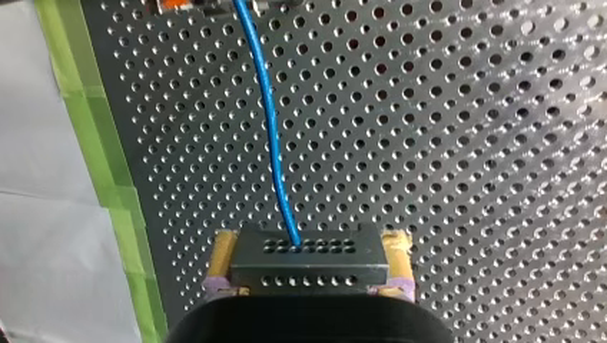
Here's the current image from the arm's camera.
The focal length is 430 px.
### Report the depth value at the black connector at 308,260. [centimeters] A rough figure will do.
11

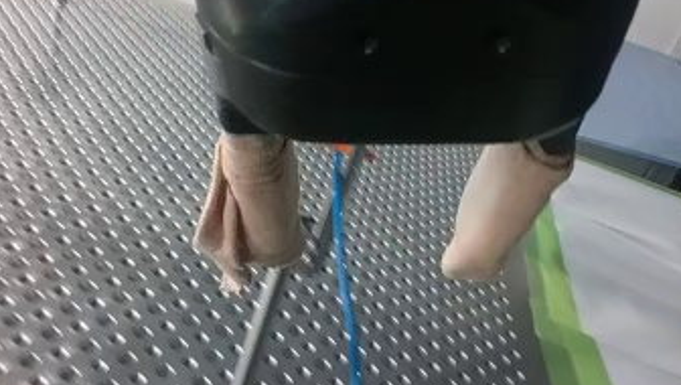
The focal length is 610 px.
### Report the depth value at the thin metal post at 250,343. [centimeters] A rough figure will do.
27

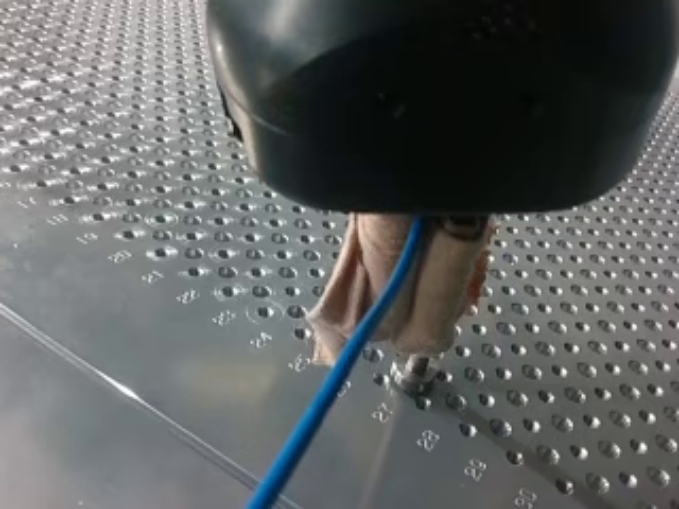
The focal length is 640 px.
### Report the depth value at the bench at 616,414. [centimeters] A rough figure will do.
27

